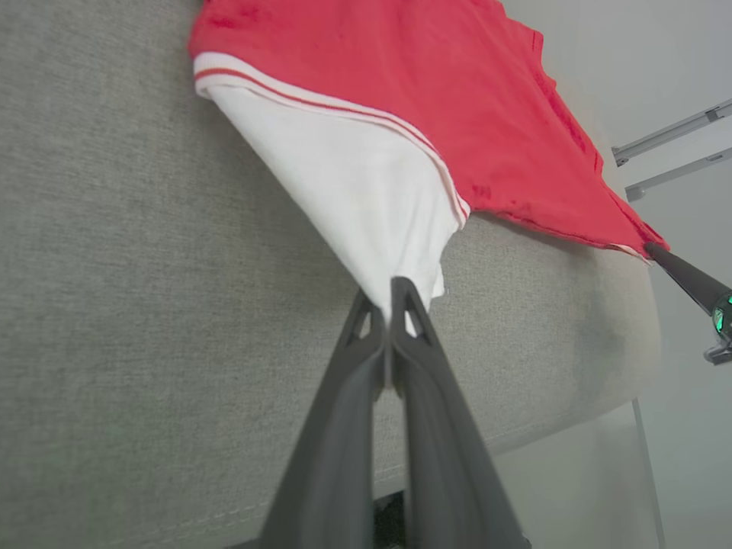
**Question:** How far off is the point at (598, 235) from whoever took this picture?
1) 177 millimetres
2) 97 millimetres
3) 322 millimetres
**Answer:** 3) 322 millimetres

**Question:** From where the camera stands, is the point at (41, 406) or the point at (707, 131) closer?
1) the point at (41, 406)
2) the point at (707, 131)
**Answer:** 1) the point at (41, 406)

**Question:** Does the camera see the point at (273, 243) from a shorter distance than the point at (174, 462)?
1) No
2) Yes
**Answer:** 1) No

